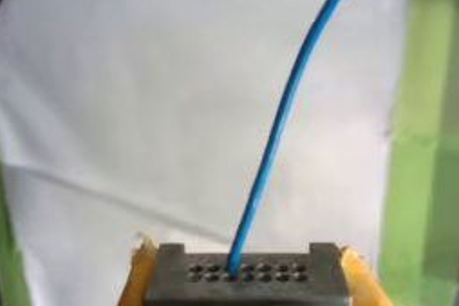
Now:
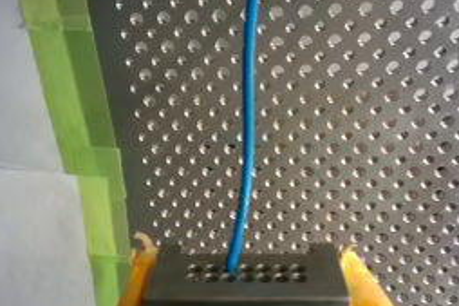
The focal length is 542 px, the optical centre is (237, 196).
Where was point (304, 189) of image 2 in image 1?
out of view
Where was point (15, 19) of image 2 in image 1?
[380, 125]
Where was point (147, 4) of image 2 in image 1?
out of view
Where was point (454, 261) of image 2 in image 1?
out of view
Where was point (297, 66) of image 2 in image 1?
out of view
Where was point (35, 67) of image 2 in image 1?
[382, 180]
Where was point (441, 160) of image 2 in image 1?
out of view
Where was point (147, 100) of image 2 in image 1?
out of view
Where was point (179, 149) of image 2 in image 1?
out of view
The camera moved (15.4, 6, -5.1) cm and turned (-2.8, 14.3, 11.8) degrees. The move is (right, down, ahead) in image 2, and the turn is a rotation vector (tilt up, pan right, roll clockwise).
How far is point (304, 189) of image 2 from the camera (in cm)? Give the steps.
Same point in image 1: out of view, so can't triangulate
Depth by eye ≈ 43.6 cm
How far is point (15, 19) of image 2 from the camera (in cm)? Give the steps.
Same point in image 1: (380, 125)
Lens distortion: small
Without the rotation = (380, 125) rotated by (2.8, -14.3, -11.8) degrees = (223, 87)
Shift in x = 223 - 15 = 208 px
Pixels from centre = 223 - 237 = -14 px
Depth = (focal length * move right - pixels from centre * move ahead) / shift = (542 * 15.4 - (-14) * (-5.1)) / 208 = (8346.8 - 71.4) / 208 = 8275.4 / 208 = 39.8 cm
